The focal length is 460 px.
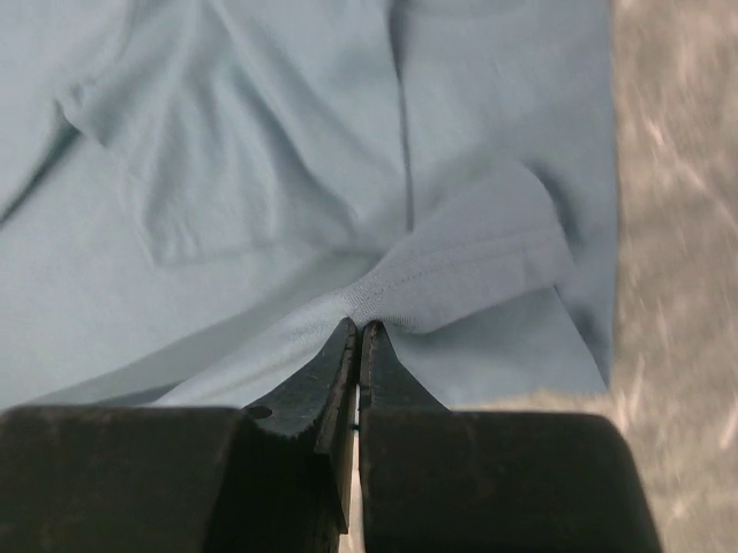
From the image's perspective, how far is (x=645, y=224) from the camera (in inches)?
8.26

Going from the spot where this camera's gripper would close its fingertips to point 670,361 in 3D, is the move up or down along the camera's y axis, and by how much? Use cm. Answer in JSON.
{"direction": "down", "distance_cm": 2.4}

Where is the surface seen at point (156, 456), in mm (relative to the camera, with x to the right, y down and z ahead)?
(-16, 13, 32)

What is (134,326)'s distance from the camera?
0.30 meters

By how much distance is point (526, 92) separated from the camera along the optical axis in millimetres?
214

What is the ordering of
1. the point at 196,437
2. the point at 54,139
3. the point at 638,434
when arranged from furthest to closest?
the point at 54,139
the point at 638,434
the point at 196,437

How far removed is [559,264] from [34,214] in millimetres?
335

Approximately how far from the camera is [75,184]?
0.957ft

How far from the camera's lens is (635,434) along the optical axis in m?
0.23

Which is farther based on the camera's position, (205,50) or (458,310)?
(205,50)

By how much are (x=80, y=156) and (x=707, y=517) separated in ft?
1.35

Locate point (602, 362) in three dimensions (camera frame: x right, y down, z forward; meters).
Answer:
(0.112, 0.044, 0.225)

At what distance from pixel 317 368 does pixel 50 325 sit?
31.2 cm

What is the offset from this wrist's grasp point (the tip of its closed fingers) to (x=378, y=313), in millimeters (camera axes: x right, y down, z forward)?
(5, -5, 6)

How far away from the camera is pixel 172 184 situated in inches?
10.73

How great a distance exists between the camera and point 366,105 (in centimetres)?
23.4

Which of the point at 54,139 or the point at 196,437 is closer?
the point at 196,437

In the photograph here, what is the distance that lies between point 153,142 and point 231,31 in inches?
3.16

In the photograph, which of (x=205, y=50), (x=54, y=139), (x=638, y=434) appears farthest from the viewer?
(x=54, y=139)

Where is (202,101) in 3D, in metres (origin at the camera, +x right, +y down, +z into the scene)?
(-0.101, -0.099, 0.258)

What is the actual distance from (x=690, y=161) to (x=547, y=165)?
0.06 m

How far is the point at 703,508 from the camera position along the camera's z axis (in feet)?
0.74

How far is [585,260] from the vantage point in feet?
0.72

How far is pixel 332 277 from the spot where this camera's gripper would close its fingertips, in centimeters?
11.0

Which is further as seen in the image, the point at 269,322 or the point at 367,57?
the point at 269,322

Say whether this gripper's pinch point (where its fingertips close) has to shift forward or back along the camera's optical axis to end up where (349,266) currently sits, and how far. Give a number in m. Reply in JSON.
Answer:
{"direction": "forward", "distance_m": 0.103}

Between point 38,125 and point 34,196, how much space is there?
4.7 cm
